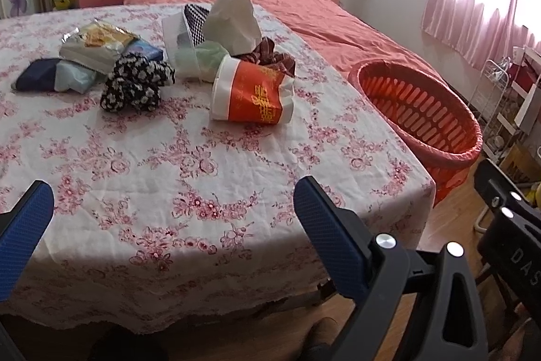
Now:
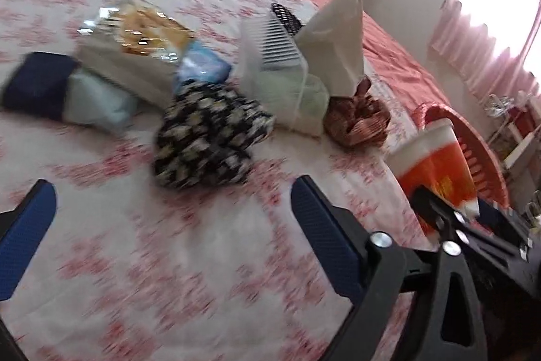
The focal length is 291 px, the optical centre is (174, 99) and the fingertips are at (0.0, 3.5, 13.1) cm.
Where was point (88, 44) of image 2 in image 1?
[65, 46]
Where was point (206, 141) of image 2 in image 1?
[124, 79]
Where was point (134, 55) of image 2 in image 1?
[92, 47]
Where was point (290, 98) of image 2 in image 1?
[195, 59]
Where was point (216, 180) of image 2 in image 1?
[132, 101]
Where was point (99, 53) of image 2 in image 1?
[73, 50]
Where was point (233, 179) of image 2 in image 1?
[142, 99]
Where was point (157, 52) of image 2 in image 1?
[106, 44]
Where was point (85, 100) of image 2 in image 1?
[65, 75]
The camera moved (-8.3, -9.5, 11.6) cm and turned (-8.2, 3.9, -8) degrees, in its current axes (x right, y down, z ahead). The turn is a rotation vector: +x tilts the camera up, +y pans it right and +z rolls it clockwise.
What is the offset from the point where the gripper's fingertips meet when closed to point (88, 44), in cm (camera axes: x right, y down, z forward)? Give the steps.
Match in image 1: (65, 46)
Lens distortion: too large to triangulate
Depth: about 20.9 cm
Right of the camera: about -6.5 cm
Down from the camera: about -4.1 cm
Offset = (right, down, depth) - fingertips = (-6.5, -4.1, 20.9) - (0.0, 3.5, 13.1) = (-6.5, -7.6, 7.8) cm
Between the fingers? no
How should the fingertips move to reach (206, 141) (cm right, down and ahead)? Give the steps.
Match in image 1: (124, 79)
Lens distortion: small
With the camera's turn undone = (124, 79) rotated by (8.2, -3.9, 8) degrees = (108, 27)
Disparity in y = 27 - 141 = -114 px
Pixels from centre = 27 - 99 = -72 px
Depth = (focal length * move down - pixels from centre * move ahead) / disparity = (291 * (-9.5) - (-72) * 11.6) / (-114) = (-2764.5 - (-835.2)) / (-114) = -1929.3 / (-114) = 16.9 cm
Right of the camera = (x - centre x) * depth / focal length = (206 - 174) * 16.9 / 291 = 1.9 cm
Down from the camera = (y - centre y) * depth / focal length = (141 - 99) * 16.9 / 291 = 2.4 cm
Offset = (right, down, depth) - fingertips = (1.9, 2.4, 16.9) - (0.0, 3.5, 13.1) = (1.9, -1.1, 3.8) cm
Between the fingers? no
